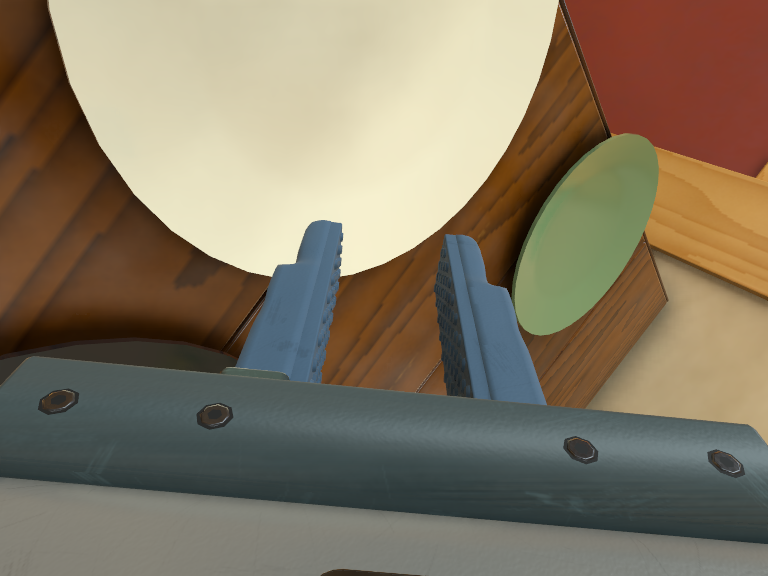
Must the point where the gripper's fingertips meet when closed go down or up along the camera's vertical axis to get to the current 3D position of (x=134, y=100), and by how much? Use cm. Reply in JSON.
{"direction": "up", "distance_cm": 5.6}

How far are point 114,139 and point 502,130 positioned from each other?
207mm

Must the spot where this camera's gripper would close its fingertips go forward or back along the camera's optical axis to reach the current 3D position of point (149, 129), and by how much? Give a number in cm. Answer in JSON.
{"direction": "forward", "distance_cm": 2.6}

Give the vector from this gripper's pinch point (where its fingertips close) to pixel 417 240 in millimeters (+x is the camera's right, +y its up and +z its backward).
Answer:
(18, 17, -137)

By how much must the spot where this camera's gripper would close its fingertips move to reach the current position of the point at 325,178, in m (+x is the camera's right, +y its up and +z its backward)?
(-0.031, 0.043, -0.090)

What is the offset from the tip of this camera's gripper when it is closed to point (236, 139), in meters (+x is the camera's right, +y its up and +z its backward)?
(-0.064, 0.052, -0.053)

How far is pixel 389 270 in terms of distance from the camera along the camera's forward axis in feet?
1.062

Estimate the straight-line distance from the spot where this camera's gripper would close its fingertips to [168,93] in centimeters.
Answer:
10.4

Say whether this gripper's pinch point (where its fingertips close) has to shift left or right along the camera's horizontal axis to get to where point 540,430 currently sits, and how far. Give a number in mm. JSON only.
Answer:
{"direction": "right", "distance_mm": 20}

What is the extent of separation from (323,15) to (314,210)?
0.085m

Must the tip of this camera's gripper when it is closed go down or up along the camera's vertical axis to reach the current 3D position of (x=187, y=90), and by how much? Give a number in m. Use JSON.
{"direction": "up", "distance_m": 0.064}

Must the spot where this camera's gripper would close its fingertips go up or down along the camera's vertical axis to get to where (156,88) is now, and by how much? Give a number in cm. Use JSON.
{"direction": "up", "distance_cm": 6.1}

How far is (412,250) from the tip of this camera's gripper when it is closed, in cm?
16.5

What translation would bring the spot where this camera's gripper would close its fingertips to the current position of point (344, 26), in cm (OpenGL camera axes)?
(-1.9, 10.2, -5.8)

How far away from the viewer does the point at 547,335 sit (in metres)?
0.506

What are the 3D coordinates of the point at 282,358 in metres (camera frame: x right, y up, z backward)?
(-0.020, -0.014, -0.100)

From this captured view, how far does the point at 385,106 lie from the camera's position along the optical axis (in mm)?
254

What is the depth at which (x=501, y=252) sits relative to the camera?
38.9 centimetres

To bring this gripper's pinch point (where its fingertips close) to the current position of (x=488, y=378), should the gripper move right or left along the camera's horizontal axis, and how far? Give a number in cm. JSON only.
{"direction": "right", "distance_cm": 1.9}
